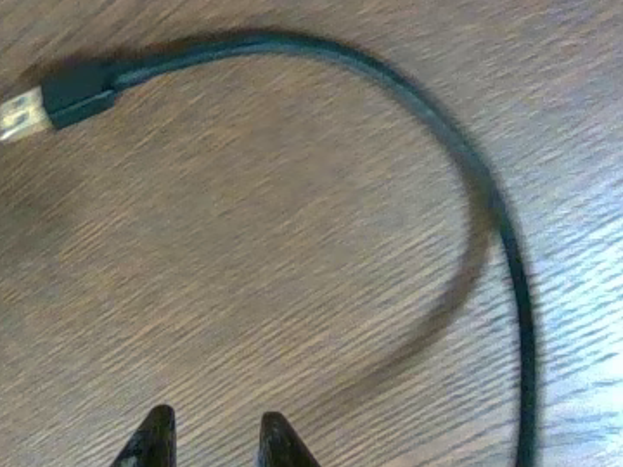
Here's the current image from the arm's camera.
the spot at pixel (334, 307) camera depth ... 16.6 centimetres.
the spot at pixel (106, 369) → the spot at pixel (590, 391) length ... 14.3 centimetres.
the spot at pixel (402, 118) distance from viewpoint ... 15.6 centimetres.
